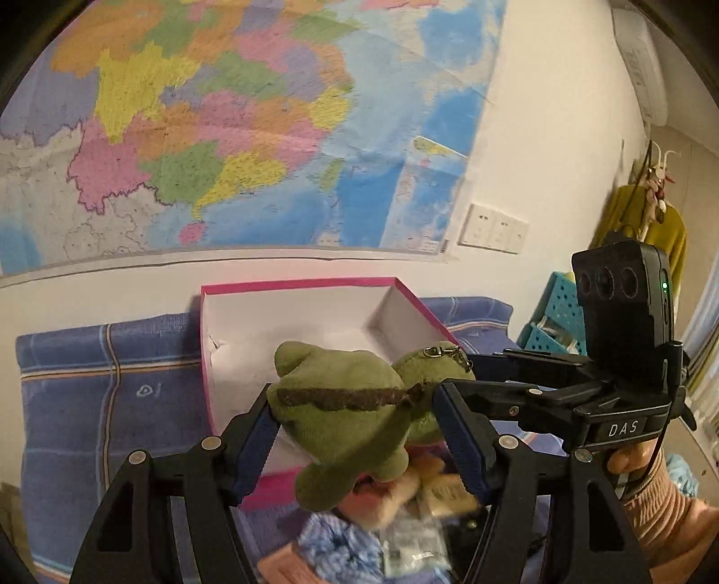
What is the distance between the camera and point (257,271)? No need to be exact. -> 35 centimeters
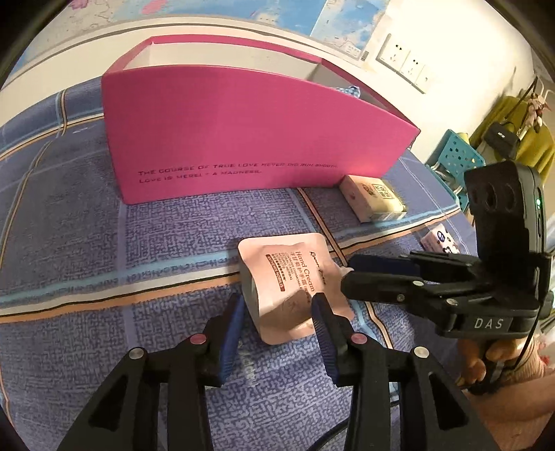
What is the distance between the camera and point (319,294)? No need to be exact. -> 11 centimeters
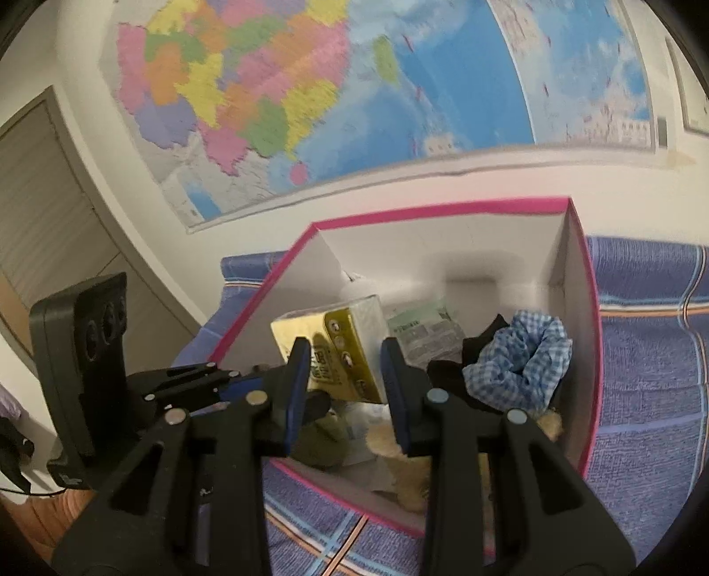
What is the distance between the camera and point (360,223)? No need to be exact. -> 30 centimeters
